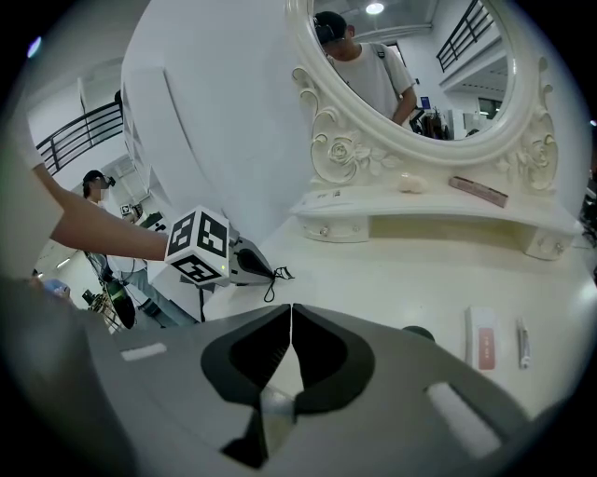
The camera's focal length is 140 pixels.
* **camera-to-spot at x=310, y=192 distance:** 0.404m
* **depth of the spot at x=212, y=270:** 0.160m
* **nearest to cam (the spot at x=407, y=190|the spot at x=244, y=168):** the spot at x=407, y=190
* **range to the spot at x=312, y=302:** 0.223m
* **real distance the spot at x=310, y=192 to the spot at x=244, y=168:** 0.332m
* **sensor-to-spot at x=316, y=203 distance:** 0.314m
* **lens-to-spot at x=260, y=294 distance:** 0.268m
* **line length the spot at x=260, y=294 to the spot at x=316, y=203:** 0.231m
